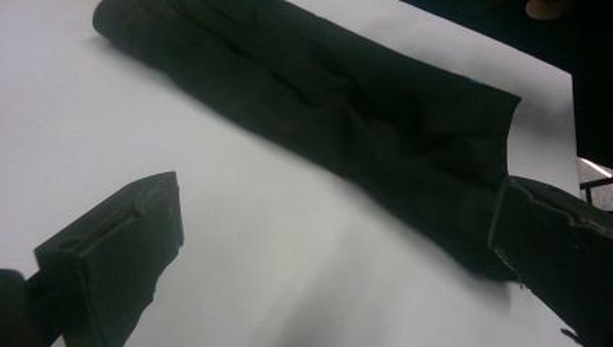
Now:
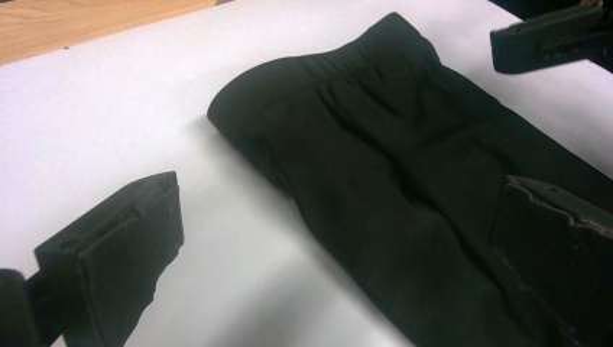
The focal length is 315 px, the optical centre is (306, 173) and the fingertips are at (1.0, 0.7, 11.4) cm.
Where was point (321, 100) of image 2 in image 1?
[175, 8]
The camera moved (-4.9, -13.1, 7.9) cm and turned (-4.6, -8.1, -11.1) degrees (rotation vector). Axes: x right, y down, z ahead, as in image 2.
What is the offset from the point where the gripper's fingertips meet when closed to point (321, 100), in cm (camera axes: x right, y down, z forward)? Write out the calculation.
Same point in image 1: (175, 8)
Lens distortion: small
Without the rotation = (175, 8) rotated by (4.6, 8.1, 11.1) degrees = (256, -36)
Disparity in y = -36 - 100 = -136 px
Pixels from centre = -36 - 173 = -209 px
Depth = (focal length * move down - pixels from centre * move ahead) / disparity = (315 * (-13.1) - (-209) * 7.9) / (-136) = (-4126.5 - (-1651.1)) / (-136) = -2475.4 / (-136) = 18.2 cm
Right of the camera = (x - centre x) * depth / focal length = (321 - 306) * 18.2 / 315 = 0.9 cm
Down from the camera = (y - centre y) * depth / focal length = (100 - 173) * 18.2 / 315 = -4.2 cm
From the fingertips = (right, down, depth) - fingertips = (0.9, -4.2, 18.2) - (1.0, 0.7, 11.4) = (-0.1, -4.9, 6.8) cm
Would closing now pinch that exact spot? no
